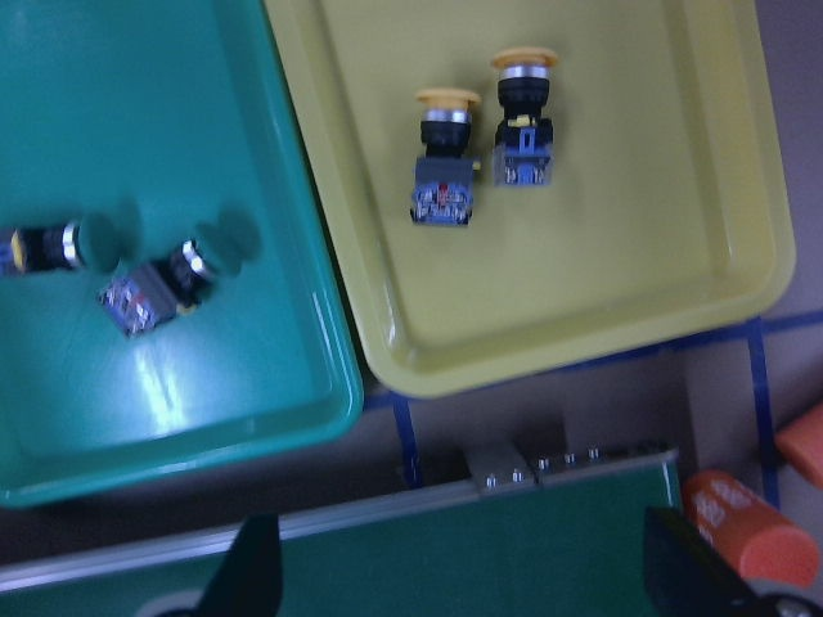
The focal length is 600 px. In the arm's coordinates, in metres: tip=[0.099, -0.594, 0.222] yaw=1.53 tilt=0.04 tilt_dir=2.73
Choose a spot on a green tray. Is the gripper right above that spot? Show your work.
Green tray: at (147, 116)
Where the gripper would land: (430, 381)
Gap right in the picture ≈ -0.167 m
Gap up in the picture ≈ 0.163 m
Picture right, in the arm's axes = (cos(yaw), sin(yaw)) = (cos(1.53), sin(1.53)) = (0.041, 0.999)
Picture up, in the arm's axes = (-sin(yaw), cos(yaw)) = (-0.999, 0.041)
Move = gap right · picture right + gap up · picture up = -0.167 · (0.041, 0.999) + 0.163 · (-0.999, 0.041) = (-0.170, -0.160) m
Target = tip + move = (0.099, -0.594) + (-0.170, -0.160) = (-0.071, -0.754) m
Distance to move = √((-0.170)² + (-0.160)²) = 0.233 m
Lined up (within 0.02 m)? 0.233 ≥ 0.02, so no
